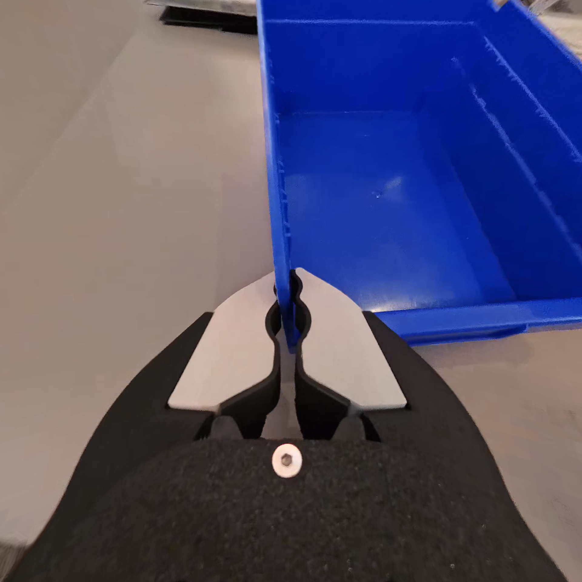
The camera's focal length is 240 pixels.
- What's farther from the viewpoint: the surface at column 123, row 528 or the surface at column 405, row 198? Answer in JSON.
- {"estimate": "surface at column 405, row 198"}
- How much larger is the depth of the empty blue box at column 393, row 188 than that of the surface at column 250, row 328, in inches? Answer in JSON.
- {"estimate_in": 6.3}
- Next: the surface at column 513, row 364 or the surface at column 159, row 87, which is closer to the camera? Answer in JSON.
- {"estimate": "surface at column 513, row 364"}
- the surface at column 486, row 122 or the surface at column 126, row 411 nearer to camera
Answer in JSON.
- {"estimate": "surface at column 126, row 411"}
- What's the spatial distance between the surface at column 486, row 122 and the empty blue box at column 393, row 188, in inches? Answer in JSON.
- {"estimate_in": 3.5}
